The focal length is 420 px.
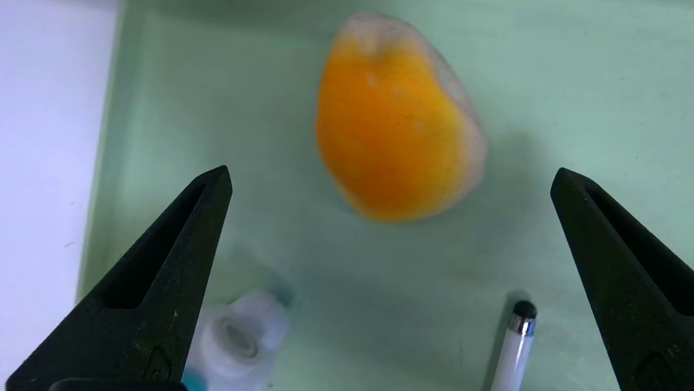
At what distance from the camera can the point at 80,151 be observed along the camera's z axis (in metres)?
0.188

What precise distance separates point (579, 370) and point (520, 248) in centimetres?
4.9

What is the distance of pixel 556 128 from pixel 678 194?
0.147 ft

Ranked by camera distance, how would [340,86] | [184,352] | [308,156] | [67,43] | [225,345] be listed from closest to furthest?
[184,352] → [340,86] → [225,345] → [308,156] → [67,43]

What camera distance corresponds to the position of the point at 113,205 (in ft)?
0.607

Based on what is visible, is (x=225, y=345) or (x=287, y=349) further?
(x=287, y=349)

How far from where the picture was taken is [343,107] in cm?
10.8

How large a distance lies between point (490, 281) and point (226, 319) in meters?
0.094

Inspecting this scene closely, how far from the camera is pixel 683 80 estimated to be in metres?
0.134

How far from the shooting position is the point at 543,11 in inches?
5.59

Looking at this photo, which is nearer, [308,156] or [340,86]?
[340,86]

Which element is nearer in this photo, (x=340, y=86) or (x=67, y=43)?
(x=340, y=86)

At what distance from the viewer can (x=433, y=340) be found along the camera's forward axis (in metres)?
0.157

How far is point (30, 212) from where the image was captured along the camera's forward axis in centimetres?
19.6

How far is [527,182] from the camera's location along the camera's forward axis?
147 millimetres

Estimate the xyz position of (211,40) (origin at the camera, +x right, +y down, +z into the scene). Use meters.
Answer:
(-0.054, -0.062, 0.169)

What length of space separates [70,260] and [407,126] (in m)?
0.173

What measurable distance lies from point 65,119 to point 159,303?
158 mm

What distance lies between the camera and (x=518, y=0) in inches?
5.65

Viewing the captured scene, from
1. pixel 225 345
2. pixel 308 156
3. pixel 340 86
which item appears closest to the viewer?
pixel 340 86

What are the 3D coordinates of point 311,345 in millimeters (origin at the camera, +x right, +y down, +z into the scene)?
(-14, 60, 168)

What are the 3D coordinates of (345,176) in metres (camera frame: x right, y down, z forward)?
(-0.001, -0.005, 0.119)

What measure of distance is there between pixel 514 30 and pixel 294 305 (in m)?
0.130
